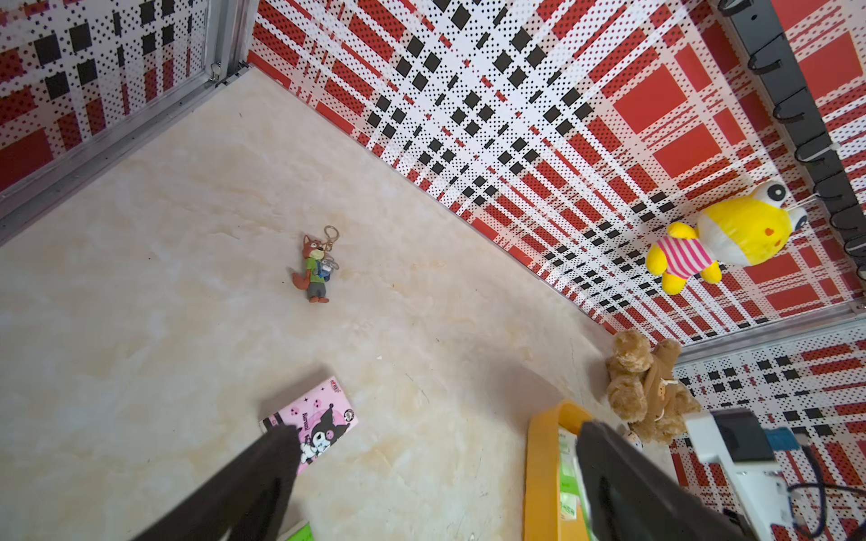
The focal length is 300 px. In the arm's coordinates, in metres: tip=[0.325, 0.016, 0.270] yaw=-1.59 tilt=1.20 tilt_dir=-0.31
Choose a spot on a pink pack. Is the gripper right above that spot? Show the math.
Pink pack: at (320, 412)
Spot straight below the gripper: (258, 482)
Gap right in the image ≈ 0.032 m
Gap up in the image ≈ 0.053 m
Image right, in the arm's axes = (cos(yaw), sin(yaw)) = (cos(-1.59), sin(-1.59)) = (-0.019, -1.000)
Image up, in the arm's axes = (-sin(yaw), cos(yaw)) = (1.000, -0.019)
Move = gap right * image right + gap up * image up = 0.032 * (-0.019, -1.000) + 0.053 * (1.000, -0.019) = (0.052, -0.033) m
New position = tip + move = (0.325, 0.016) + (0.052, -0.033) = (0.377, -0.017) m
Distance to move = sqrt(0.052^2 + (-0.033)^2) = 0.062 m
Lined up (within 0.02 m)? 0.062 >= 0.02, so no
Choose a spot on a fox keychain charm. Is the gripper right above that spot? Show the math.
Fox keychain charm: at (320, 265)
Spot straight below the gripper: (258, 482)
Gap right in the image ≈ -0.001 m
Gap up in the image ≈ 0.204 m
Image right, in the arm's axes = (cos(yaw), sin(yaw)) = (cos(-1.59), sin(-1.59)) = (-0.019, -1.000)
Image up, in the arm's axes = (-sin(yaw), cos(yaw)) = (1.000, -0.019)
Move = gap right * image right + gap up * image up = -0.001 * (-0.019, -1.000) + 0.204 * (1.000, -0.019) = (0.204, -0.003) m
New position = tip + move = (0.325, 0.016) + (0.204, -0.003) = (0.529, 0.013) m
Distance to move = sqrt(0.204^2 + (-0.003)^2) = 0.204 m
Lined up (within 0.02 m)? 0.204 >= 0.02, so no
